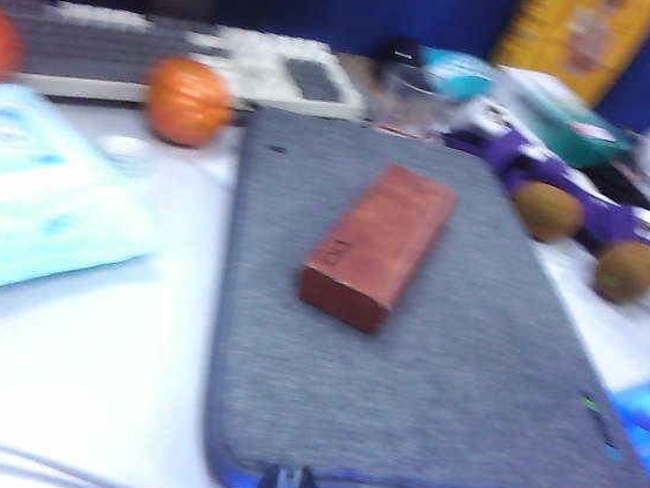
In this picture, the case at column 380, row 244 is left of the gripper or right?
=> Right.
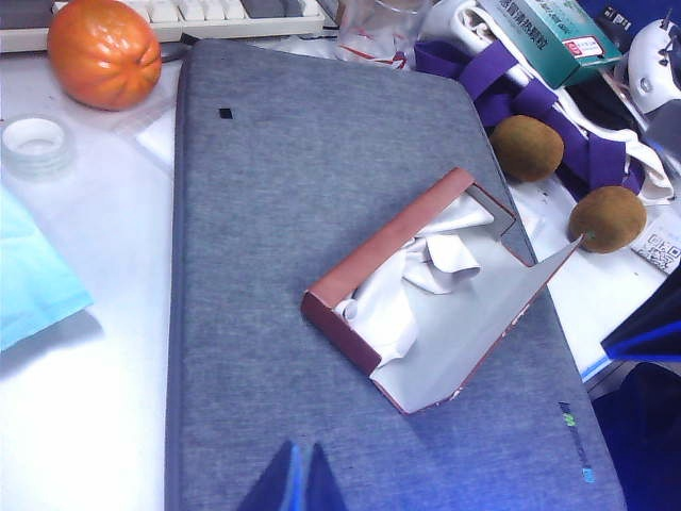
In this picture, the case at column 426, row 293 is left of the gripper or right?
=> Right.
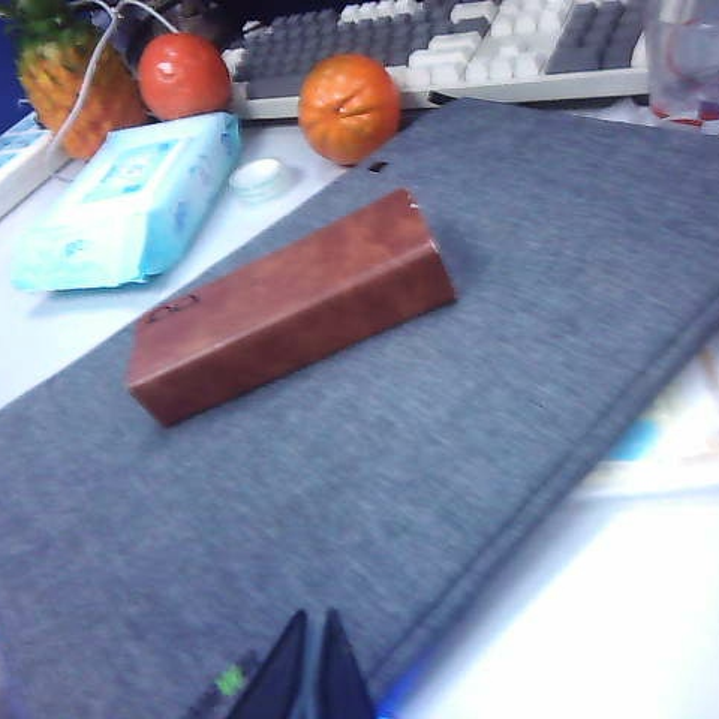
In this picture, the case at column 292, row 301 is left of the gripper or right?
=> Left.
